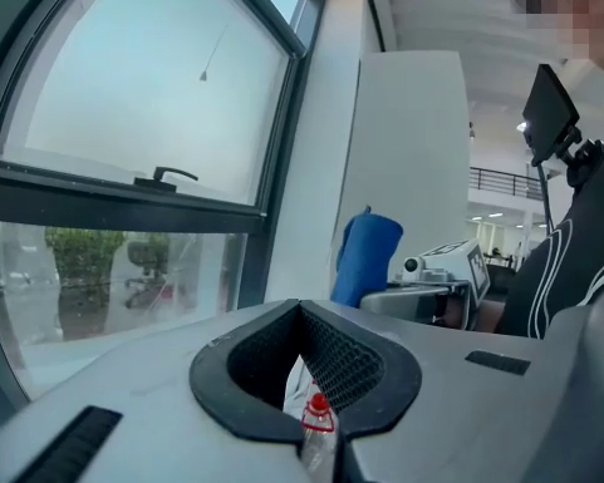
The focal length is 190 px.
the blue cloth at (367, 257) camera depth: 15.6 cm
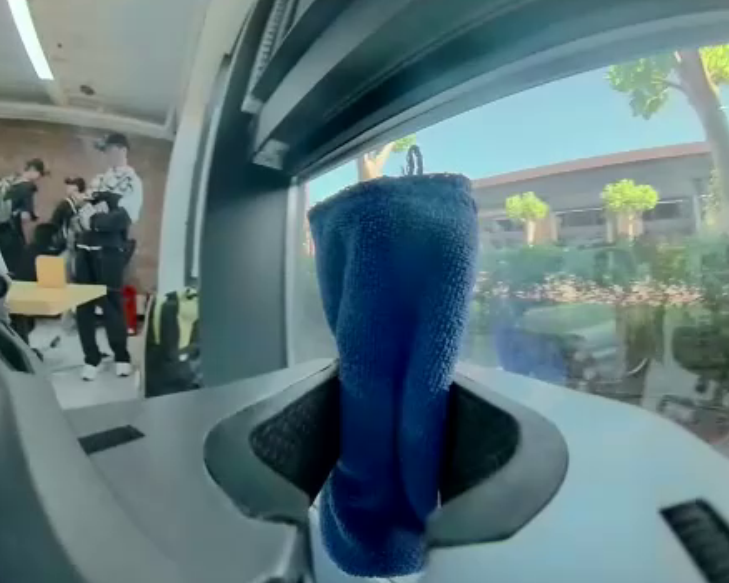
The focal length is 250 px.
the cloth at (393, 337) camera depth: 8.2 cm
